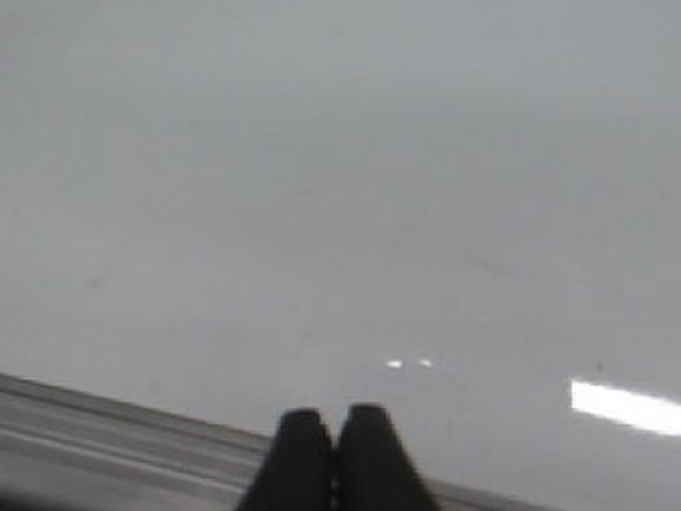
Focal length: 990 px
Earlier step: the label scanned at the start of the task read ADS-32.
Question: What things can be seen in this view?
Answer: A shiny white surface with bright reflections, a grey ridged strip along its edge, and two dark gripper fingertips.

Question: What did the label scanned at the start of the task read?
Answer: The label read ADS-32.

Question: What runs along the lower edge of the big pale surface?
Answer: A grey ridged strip

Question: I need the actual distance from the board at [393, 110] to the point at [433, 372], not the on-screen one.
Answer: around 4.5 cm

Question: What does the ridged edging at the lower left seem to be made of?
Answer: Metal

